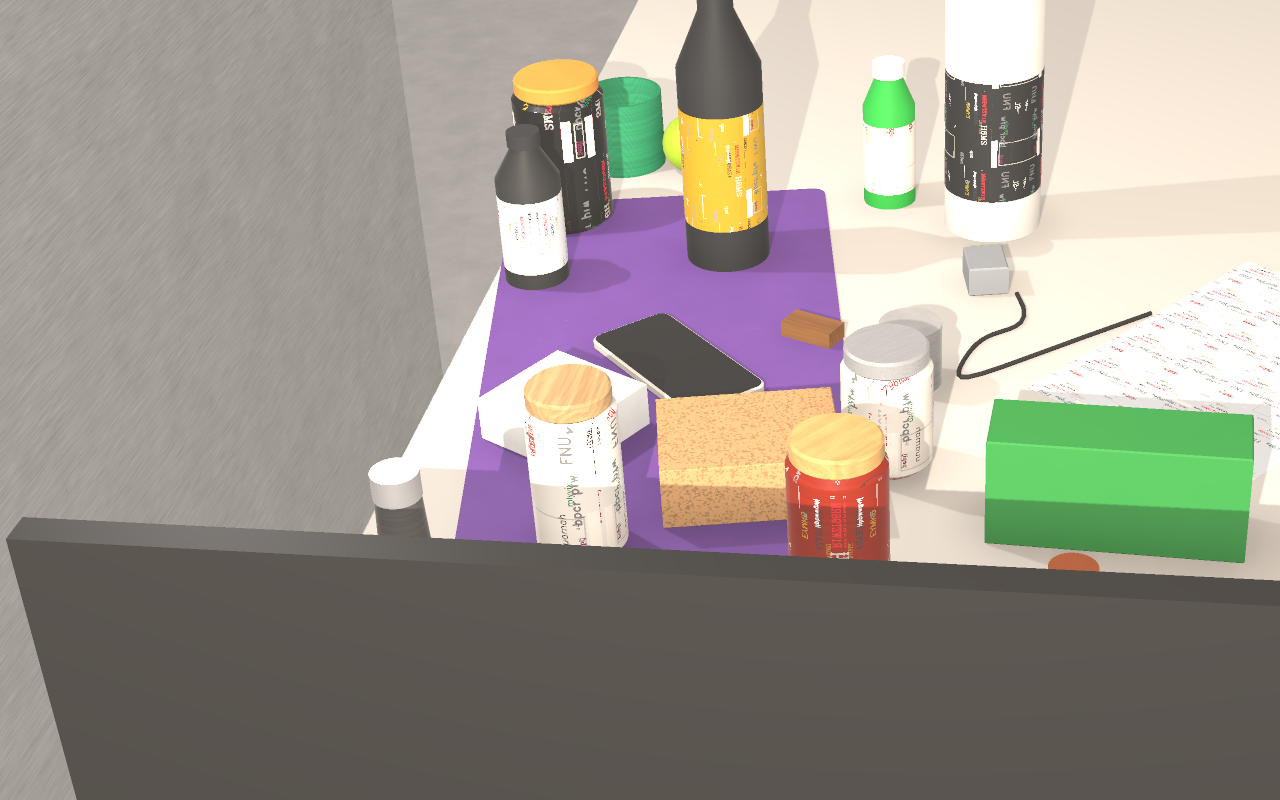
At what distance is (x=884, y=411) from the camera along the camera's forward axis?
157.3 centimetres

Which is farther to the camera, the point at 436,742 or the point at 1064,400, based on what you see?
the point at 1064,400

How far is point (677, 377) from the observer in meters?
1.75

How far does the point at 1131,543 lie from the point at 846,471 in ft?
0.86

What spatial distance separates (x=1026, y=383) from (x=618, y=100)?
0.62 metres

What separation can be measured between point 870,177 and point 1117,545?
60.1cm

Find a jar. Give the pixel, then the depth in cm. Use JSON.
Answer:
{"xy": [569, 134], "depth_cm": 195.4}

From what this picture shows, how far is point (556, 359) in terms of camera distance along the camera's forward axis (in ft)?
5.67

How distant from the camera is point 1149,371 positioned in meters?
1.72

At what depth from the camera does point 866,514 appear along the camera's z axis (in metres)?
1.38

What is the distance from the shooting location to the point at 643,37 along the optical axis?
2441 millimetres

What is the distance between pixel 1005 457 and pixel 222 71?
1.04 m

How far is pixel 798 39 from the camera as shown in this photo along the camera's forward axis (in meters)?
2.40

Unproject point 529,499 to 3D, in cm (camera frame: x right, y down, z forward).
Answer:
(-8.5, 7.6, 162.3)

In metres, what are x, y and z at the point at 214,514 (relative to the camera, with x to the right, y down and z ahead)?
(-0.441, 0.119, 2.192)

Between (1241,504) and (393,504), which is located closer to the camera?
(393,504)

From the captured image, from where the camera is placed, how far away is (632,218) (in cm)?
203.1
